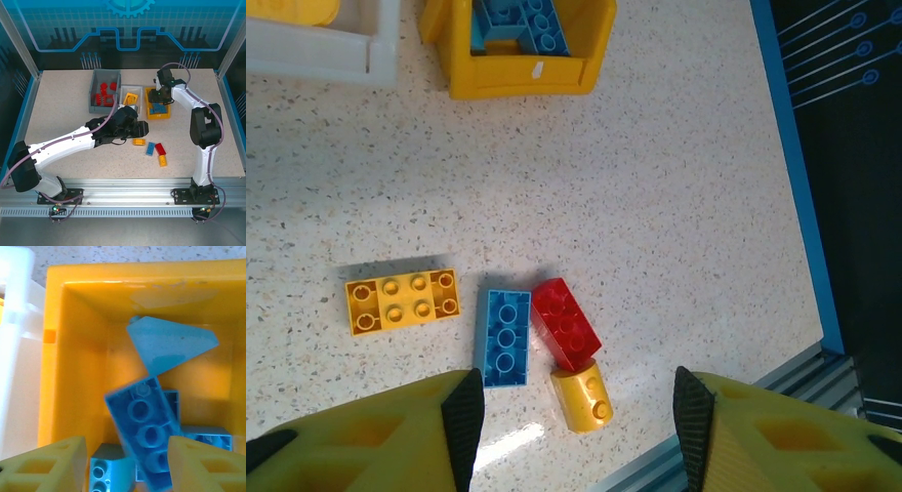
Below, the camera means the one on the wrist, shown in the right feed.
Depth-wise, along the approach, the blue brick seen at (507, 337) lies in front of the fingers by fifteen centimetres.
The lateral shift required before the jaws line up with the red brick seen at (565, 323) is one centimetre to the left.
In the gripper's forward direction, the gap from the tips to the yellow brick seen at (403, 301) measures thirteen centimetres.
